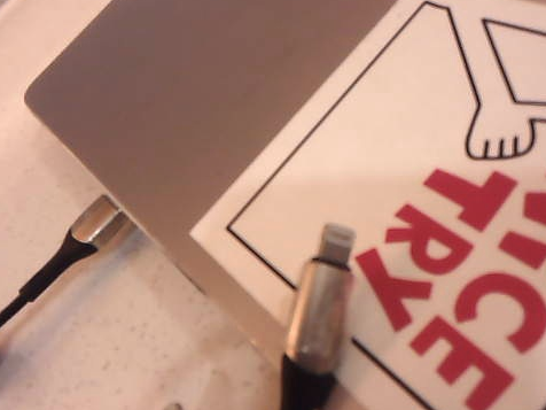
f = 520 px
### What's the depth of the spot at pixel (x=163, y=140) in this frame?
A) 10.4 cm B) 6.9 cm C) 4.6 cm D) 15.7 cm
D

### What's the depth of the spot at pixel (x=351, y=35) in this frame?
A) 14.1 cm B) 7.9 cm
A

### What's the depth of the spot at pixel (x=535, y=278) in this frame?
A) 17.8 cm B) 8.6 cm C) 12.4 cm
B

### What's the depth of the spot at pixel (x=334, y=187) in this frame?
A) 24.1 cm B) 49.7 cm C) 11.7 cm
C

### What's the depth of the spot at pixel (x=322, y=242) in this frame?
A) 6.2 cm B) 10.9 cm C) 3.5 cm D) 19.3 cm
B

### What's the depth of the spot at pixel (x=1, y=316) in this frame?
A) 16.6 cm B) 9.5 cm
A

